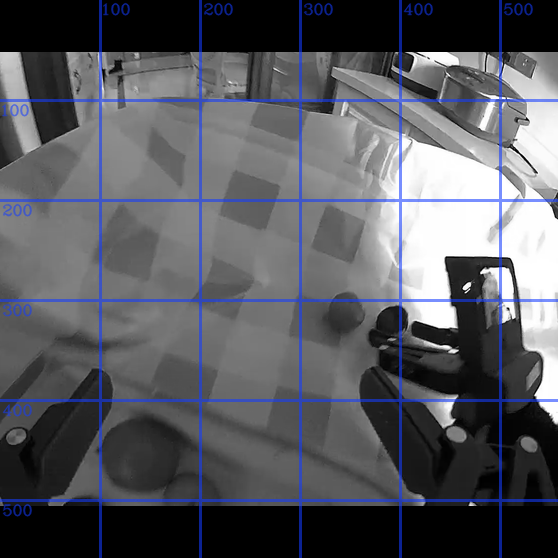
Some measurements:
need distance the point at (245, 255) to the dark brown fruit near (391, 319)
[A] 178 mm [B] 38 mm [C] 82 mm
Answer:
[A]
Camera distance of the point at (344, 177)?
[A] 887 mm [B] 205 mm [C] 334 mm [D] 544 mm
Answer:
[C]
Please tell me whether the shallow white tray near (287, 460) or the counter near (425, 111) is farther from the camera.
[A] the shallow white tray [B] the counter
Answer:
[B]
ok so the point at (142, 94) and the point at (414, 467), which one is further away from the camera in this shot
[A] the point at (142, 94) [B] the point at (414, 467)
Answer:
[A]
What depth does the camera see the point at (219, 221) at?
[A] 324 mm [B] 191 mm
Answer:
[A]
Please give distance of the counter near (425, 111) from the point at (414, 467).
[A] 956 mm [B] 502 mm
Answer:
[A]
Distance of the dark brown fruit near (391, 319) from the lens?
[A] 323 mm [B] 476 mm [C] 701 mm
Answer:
[A]
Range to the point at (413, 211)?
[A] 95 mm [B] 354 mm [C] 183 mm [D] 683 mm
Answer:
[B]
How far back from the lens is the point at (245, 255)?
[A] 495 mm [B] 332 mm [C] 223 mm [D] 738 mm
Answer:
[B]
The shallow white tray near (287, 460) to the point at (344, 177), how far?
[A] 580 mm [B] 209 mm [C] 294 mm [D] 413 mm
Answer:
[C]
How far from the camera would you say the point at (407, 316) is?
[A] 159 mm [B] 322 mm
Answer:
[B]
